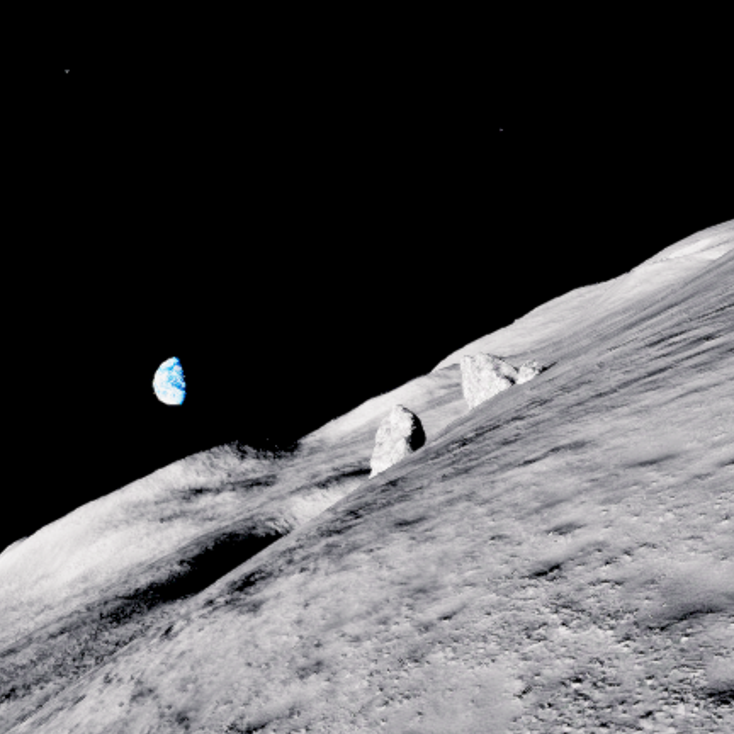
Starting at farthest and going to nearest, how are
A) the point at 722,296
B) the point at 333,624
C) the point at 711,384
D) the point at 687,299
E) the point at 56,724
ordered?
the point at 687,299, the point at 722,296, the point at 56,724, the point at 711,384, the point at 333,624

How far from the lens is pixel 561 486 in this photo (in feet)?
31.3

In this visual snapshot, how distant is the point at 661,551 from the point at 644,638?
55.3 inches

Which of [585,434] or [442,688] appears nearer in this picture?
[442,688]

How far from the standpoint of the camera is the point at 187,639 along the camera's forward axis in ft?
46.0

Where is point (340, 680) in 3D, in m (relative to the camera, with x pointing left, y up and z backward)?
(0.33, -3.92, -7.15)

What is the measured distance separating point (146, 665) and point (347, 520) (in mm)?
6705

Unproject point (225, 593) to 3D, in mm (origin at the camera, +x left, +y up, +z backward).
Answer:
(4712, -7467, -18616)

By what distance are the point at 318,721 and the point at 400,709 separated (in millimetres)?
1206

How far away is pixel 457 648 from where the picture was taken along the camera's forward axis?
21.0 feet

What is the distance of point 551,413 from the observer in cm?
1679

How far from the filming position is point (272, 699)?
302 inches

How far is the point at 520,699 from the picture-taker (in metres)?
4.91

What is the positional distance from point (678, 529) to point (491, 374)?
2111 inches

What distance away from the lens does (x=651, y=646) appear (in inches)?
187

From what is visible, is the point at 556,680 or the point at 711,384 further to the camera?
the point at 711,384

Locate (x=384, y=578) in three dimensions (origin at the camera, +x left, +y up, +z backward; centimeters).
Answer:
(-31, -373, -997)

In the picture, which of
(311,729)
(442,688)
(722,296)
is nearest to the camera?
(442,688)

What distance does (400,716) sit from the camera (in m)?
5.71

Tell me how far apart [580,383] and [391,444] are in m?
39.0

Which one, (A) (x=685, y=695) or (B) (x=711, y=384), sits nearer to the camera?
(A) (x=685, y=695)

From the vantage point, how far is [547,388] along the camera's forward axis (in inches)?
959

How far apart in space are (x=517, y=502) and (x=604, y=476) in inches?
66.7
